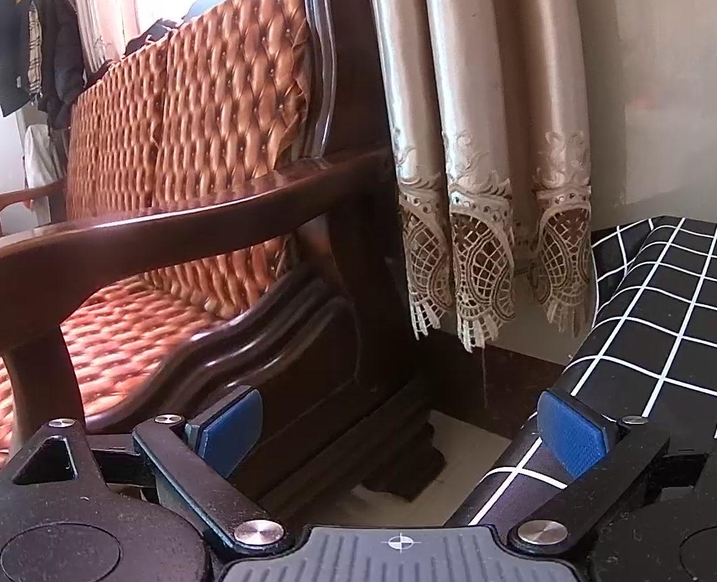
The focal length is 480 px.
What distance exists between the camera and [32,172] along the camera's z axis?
1.71 m

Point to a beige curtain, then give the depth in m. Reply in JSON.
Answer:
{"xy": [466, 89], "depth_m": 0.414}

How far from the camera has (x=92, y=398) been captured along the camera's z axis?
1.623ft

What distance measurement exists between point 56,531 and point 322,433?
1.847 feet

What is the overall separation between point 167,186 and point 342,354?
0.51m

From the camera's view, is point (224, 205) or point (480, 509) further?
point (224, 205)

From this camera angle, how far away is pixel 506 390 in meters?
0.67

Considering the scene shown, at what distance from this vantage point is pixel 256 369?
0.54m

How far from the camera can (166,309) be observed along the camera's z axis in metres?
0.83

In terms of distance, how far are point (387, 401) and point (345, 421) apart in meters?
0.08

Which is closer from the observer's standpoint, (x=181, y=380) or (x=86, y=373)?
(x=181, y=380)

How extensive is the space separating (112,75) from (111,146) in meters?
0.19

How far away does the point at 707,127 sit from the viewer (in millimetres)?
387

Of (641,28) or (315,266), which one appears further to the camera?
(315,266)

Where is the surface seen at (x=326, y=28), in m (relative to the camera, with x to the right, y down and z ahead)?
(-0.044, -0.318, 0.526)

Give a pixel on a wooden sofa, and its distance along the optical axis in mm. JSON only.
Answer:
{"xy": [175, 218], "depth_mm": 382}

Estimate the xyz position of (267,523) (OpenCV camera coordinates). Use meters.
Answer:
(-0.014, 0.035, 0.066)

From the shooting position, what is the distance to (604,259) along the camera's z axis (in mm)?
472

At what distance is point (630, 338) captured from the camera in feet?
0.83
